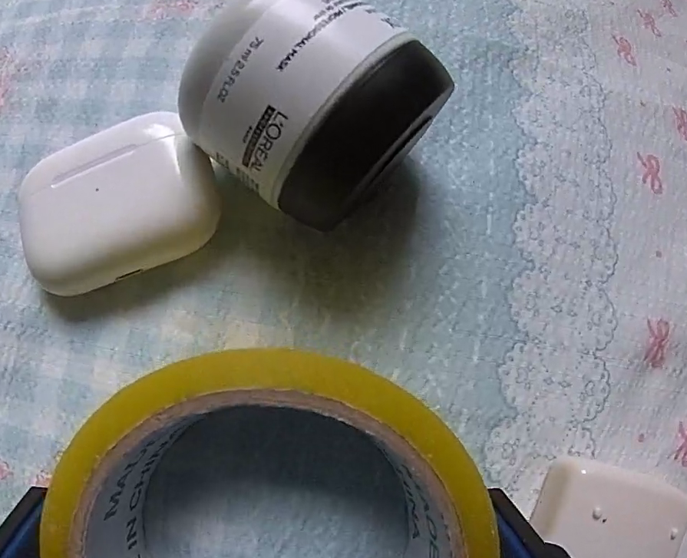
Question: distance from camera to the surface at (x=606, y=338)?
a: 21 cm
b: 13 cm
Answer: b

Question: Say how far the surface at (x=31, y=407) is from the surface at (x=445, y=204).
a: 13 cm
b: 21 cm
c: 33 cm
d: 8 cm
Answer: a

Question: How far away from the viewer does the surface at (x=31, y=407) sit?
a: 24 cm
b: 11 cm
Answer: b

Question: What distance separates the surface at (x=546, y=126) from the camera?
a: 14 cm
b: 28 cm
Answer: a

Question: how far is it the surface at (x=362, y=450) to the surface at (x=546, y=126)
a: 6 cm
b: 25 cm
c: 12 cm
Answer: c

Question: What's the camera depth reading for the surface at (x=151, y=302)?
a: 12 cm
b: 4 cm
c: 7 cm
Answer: a

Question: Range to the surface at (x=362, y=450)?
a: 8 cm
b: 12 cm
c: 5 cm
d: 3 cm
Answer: b

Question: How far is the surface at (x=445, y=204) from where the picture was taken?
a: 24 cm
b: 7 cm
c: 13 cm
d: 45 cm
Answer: c

